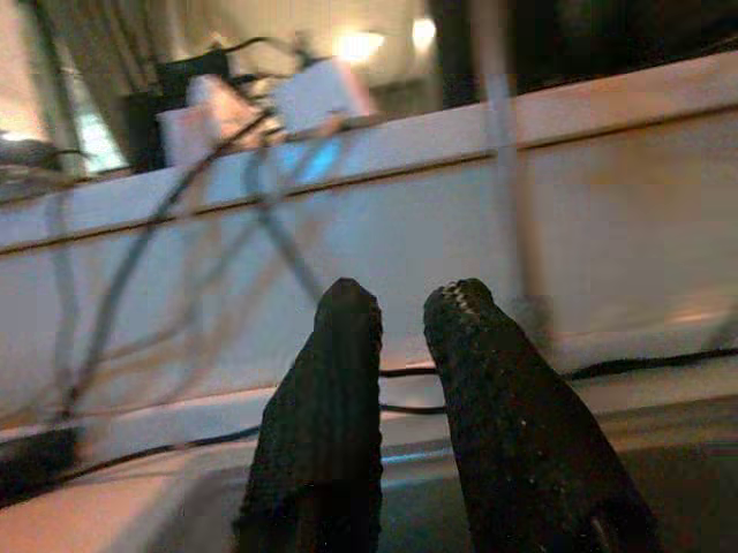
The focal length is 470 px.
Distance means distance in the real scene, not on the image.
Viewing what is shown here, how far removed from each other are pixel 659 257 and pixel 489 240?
139 millimetres

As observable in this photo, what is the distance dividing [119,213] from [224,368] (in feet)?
0.50

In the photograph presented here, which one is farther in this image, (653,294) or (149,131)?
(149,131)

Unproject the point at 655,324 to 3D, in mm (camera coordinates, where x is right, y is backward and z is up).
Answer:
(235, -372, -44)

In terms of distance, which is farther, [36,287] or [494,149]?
[36,287]

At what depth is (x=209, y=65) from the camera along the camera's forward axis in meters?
0.41

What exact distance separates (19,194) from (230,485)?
0.28m

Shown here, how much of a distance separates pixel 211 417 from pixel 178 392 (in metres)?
0.04

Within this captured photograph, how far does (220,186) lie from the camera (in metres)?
0.35

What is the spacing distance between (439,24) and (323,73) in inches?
7.32

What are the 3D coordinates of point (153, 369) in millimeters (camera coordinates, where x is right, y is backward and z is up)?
(-183, -398, -85)

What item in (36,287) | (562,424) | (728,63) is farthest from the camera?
(36,287)

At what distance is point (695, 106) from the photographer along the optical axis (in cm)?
33.3

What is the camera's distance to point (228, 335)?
387 millimetres

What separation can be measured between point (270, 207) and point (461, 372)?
0.31m

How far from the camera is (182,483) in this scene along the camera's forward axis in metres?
0.34

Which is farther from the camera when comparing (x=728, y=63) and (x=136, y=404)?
(x=136, y=404)

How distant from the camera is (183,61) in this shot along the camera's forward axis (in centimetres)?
41.1

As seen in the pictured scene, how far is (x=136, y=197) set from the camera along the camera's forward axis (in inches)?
14.25

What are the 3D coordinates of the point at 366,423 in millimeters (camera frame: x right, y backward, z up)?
(0, -65, -21)

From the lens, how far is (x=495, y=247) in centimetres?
35.0

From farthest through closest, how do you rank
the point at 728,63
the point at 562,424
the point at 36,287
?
the point at 36,287
the point at 728,63
the point at 562,424

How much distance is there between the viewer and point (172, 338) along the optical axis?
15.16 inches
